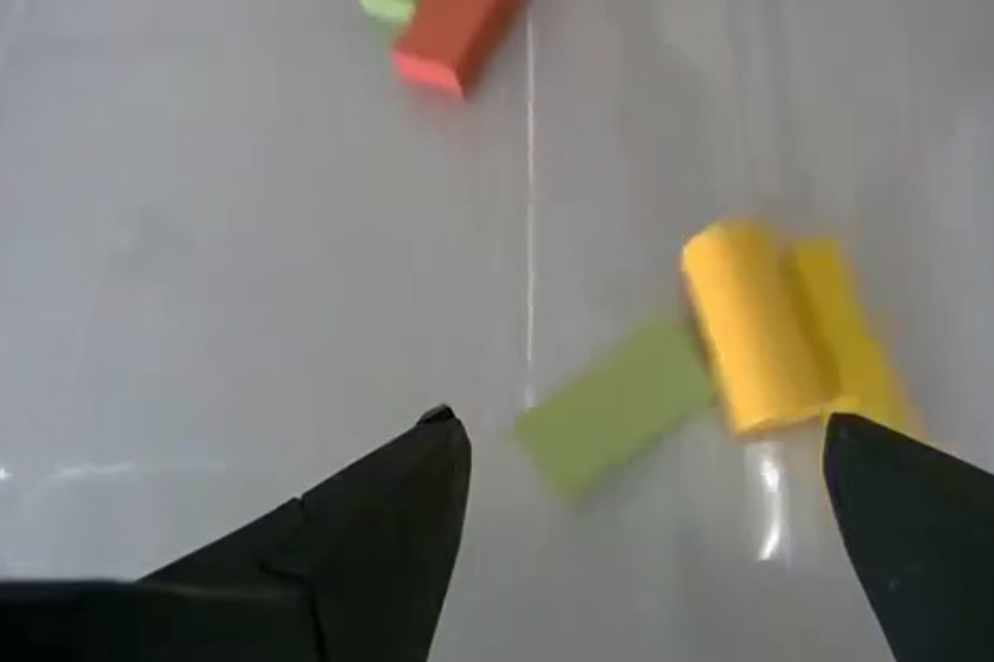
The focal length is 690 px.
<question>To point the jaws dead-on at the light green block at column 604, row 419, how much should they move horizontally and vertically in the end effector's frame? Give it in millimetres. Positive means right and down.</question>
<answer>[-5, 48]</answer>
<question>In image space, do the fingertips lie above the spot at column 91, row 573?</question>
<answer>yes</answer>
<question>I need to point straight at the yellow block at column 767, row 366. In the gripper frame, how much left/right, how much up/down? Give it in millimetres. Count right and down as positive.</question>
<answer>[40, 23]</answer>
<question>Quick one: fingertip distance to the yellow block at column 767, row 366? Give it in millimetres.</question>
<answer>93</answer>
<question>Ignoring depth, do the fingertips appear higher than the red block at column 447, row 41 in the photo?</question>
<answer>no</answer>
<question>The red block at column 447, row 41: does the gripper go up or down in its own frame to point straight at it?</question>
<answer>up</answer>
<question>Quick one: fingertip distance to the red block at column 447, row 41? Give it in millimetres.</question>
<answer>202</answer>
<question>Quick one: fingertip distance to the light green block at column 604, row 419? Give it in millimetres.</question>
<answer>109</answer>
